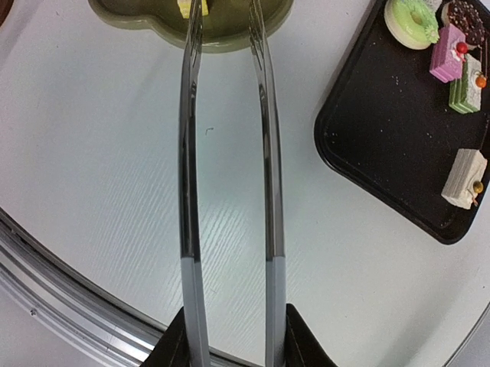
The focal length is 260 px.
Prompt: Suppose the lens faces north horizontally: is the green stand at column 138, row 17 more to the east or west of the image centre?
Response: West

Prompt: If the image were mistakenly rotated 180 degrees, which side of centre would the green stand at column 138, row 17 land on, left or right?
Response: Right

